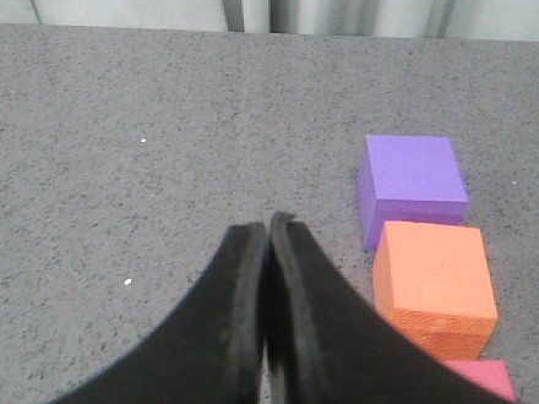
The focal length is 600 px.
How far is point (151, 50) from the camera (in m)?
0.606
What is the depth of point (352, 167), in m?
0.497
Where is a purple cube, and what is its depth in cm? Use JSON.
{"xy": [409, 181], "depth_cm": 40.9}
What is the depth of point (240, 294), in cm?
8.9
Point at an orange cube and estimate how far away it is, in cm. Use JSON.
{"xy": [431, 276], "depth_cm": 35.6}
